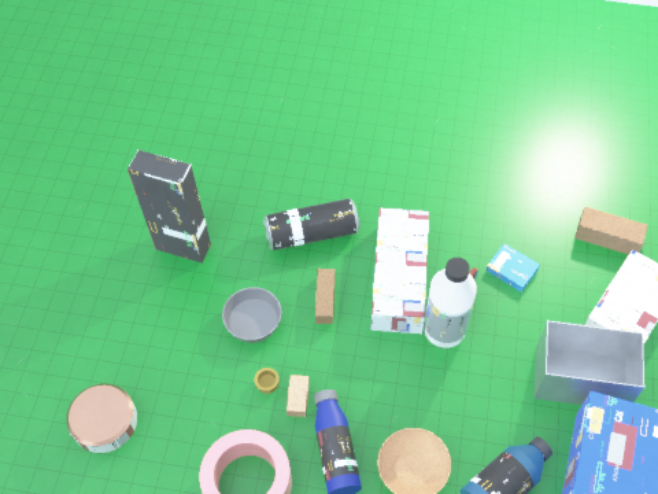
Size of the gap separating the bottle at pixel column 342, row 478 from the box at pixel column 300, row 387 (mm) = 10 mm
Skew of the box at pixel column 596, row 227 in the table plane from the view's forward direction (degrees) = 67 deg
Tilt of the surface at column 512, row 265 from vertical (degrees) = 90 deg
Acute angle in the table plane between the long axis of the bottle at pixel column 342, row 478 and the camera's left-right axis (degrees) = 79 deg
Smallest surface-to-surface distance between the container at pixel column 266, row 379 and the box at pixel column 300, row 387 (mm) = 15 mm
